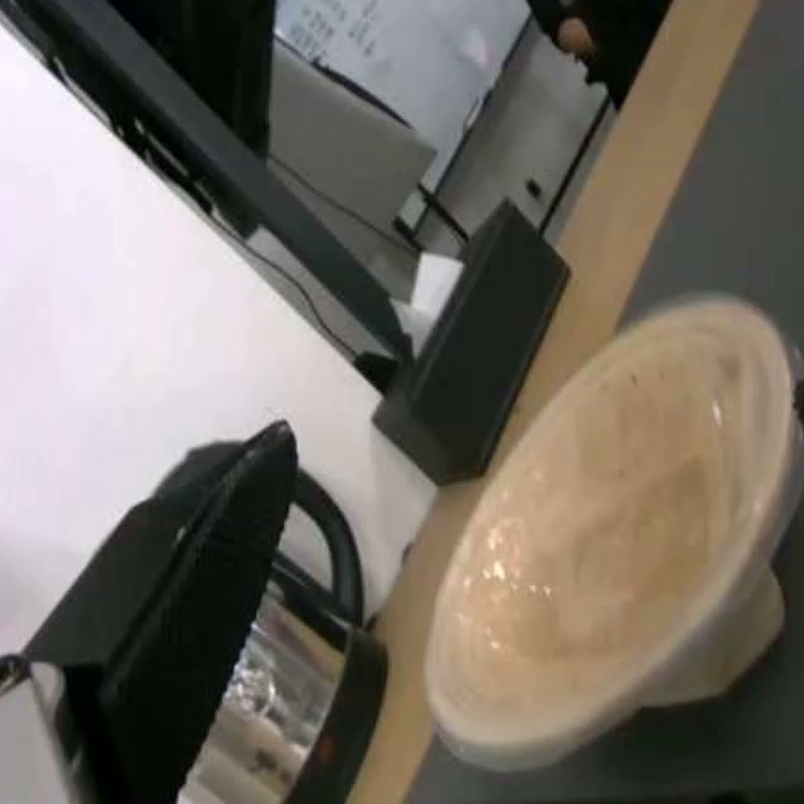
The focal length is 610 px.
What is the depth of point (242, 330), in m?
0.600
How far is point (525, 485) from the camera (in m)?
0.320
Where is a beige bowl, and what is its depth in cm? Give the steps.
Position in the image: (611, 588)
Edge pixels: (508, 457), (762, 650)
Apparent size = sqrt((762 - 508)^2 + (650 - 457)^2) = 319 px
Actual size: about 14.4 cm
Depth = focal length * actual size / apparent size = 610 * 14.4 / 319 = 27.5 cm
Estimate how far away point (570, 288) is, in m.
0.633
